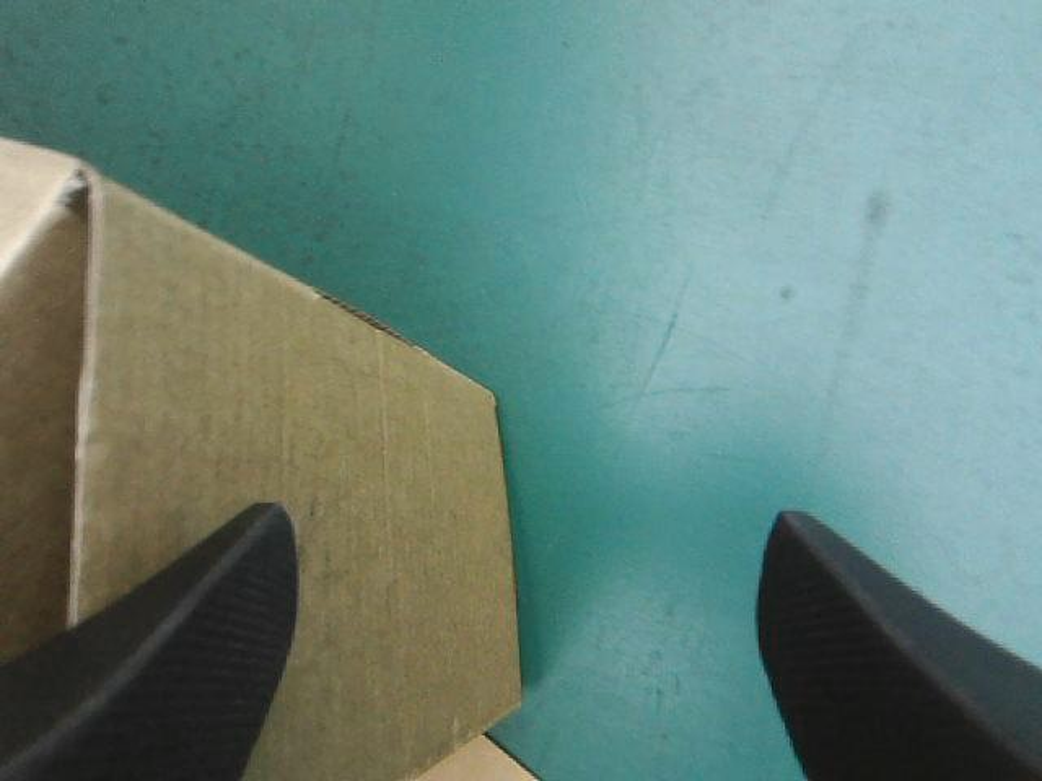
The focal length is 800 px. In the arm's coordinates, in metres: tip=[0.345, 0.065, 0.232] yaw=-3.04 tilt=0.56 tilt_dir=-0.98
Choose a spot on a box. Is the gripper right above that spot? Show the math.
Box: at (186, 386)
Going straight down, the gripper lands at: (649, 506)
Offset right in the image ≈ -0.048 m
Offset up in the image ≈ 0.025 m
Image right, in the arm's axes = (cos(yaw), sin(yaw)) = (cos(-3.04), sin(-3.04)) = (-0.995, -0.101)
Image up, in the arm's axes = (-sin(yaw), cos(yaw)) = (0.101, -0.995)
Move = offset right · image right + offset up · image up = -0.048 · (-0.995, -0.101) + 0.025 · (0.101, -0.995) = (0.050, -0.020) m
Goal = tip + move = (0.345, 0.065) + (0.050, -0.020) = (0.395, 0.045) m
Length of the move = √(0.050² + (-0.020)²) = 0.054 m
Lined up (within 0.02 m)? 0.054 ≥ 0.02, so no
